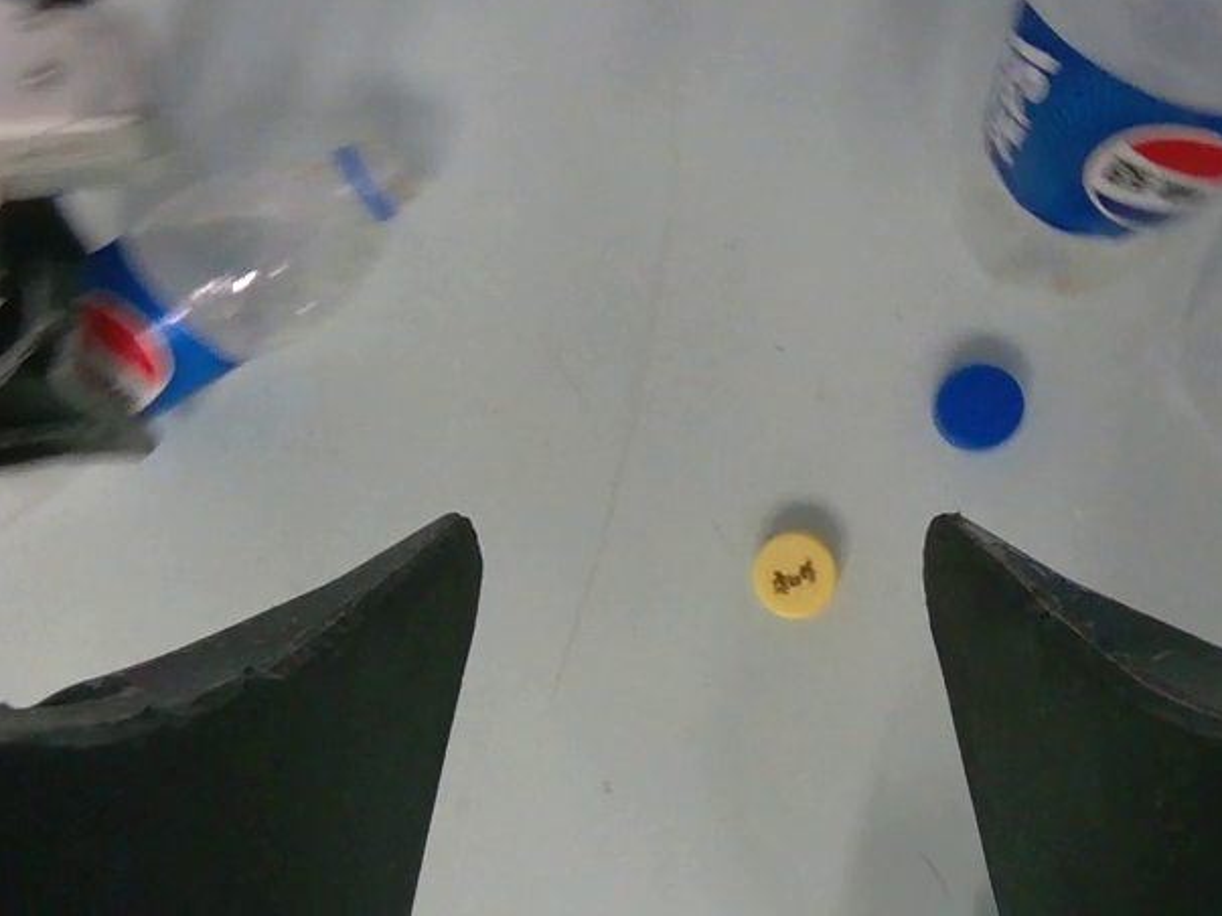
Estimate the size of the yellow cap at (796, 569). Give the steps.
Real span ≈ 2.8 cm
Endpoints: (796, 533), (796, 617)
Span in the image = 617 - 533 = 84 px
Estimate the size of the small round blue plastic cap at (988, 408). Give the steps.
Real span ≈ 2.9 cm
Endpoints: (935, 408), (1024, 408)
Span in the image = 1024 - 935 = 89 px
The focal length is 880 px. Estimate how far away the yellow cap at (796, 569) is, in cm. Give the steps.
Distance = focal length * real span / span in the image = 880 * 2.8 / 84 = 29.3 cm
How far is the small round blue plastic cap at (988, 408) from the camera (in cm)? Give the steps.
Distance = focal length * real span / span in the image = 880 * 2.9 / 89 = 28.7 cm
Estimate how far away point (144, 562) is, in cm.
35.3
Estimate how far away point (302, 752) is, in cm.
8.7
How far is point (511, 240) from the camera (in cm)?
34.1
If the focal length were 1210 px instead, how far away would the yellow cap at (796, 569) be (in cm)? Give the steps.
Distance = focal length * real span / span in the image = 1210 * 2.8 / 84 = 40.3 cm
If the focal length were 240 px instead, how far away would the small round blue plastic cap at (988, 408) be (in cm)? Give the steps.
Distance = focal length * real span / span in the image = 240 * 2.9 / 89 = 7.8 cm
